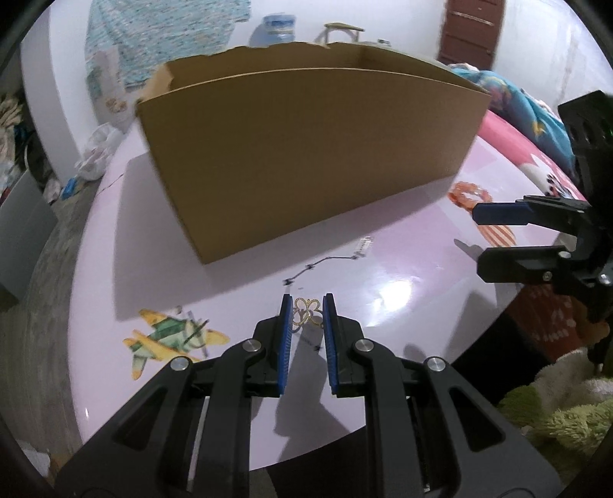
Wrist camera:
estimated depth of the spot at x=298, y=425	9.5 centimetres
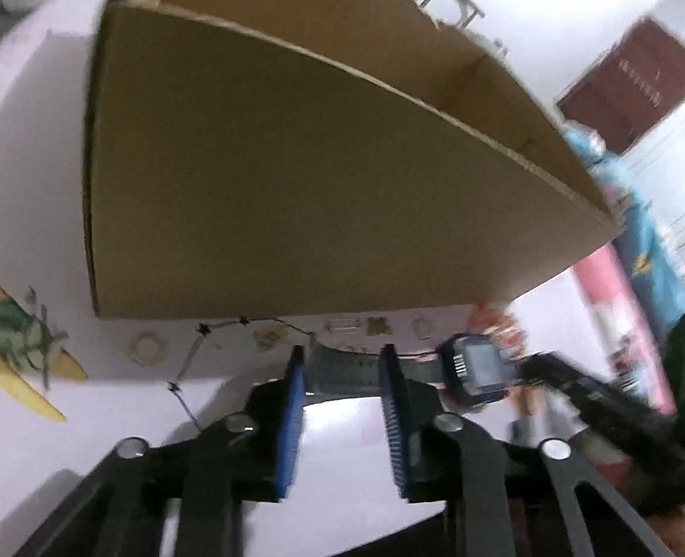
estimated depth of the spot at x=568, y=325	30.4 centimetres
